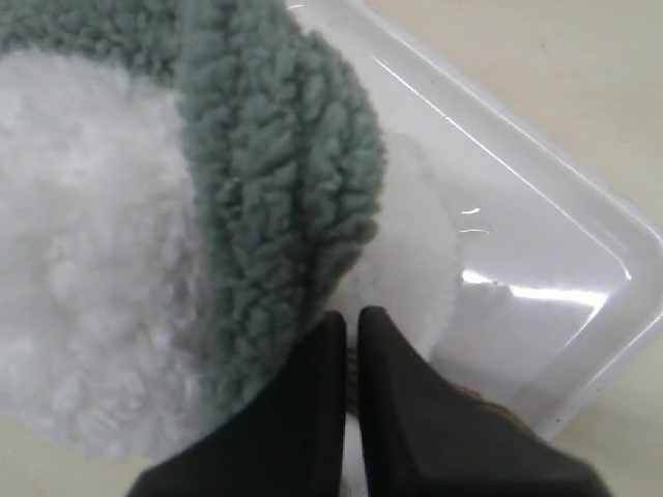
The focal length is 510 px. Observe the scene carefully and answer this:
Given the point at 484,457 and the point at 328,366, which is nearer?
the point at 484,457

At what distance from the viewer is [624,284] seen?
8.86 inches

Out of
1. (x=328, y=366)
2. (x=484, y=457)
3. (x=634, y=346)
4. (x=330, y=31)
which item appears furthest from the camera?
(x=330, y=31)

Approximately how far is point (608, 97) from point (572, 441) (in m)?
0.155

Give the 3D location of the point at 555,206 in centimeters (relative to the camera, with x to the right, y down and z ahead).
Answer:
(10.4, -1.0, 23.6)

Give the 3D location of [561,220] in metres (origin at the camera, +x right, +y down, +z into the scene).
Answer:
(0.106, -0.004, 0.235)

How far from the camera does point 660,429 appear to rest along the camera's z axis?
214 mm

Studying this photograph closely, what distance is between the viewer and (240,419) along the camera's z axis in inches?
2.82

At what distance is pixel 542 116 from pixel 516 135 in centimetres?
1.5

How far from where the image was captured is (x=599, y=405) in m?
0.222

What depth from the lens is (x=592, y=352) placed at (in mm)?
225

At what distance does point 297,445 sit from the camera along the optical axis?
63 millimetres

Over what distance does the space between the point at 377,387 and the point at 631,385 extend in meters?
0.186

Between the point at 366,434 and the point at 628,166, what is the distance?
0.631ft

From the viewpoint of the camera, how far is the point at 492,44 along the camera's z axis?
255 mm

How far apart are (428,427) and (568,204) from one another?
196mm

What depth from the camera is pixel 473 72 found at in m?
0.256

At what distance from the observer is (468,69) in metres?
0.257

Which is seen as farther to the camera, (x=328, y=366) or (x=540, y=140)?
(x=540, y=140)

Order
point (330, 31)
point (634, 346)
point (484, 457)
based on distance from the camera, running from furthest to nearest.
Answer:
point (330, 31) → point (634, 346) → point (484, 457)

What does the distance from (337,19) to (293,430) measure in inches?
9.96

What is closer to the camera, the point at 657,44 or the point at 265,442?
the point at 265,442

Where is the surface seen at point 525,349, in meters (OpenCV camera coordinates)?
(0.088, 0.055, 0.233)
